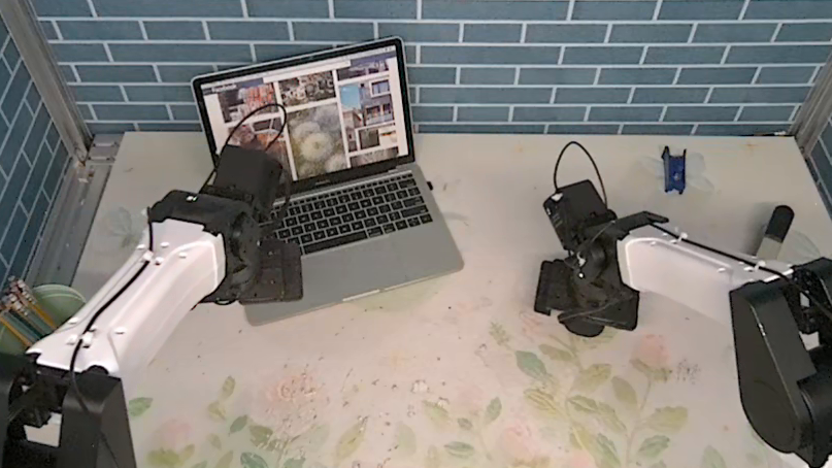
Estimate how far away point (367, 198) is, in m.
1.146
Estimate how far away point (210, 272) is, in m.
0.622
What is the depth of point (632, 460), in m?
0.899
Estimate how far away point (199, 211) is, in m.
0.645
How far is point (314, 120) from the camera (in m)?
1.102
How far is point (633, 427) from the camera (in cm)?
92.6
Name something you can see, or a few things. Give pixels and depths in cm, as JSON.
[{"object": "blue binder clip", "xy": [675, 166], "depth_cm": 117.4}]
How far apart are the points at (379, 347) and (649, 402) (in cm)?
34.6
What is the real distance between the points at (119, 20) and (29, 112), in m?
0.204
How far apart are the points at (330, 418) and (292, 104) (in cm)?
43.8
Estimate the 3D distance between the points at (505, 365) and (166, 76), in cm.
67.4
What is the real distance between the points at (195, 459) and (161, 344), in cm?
38.6
